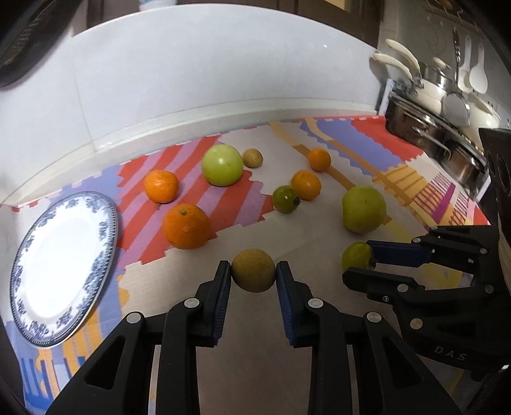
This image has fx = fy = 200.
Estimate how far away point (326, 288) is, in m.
0.149
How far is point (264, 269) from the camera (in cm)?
11.5
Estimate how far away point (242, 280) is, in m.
0.114
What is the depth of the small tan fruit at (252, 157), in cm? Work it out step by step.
Real span ≈ 2.6 cm
Opposite edges: (252, 148), (252, 168)
Span in the image = 168 - 148 = 20 px
Depth = focal length × real span / span in the image = 200 × 2.6 / 20 = 26.0 cm
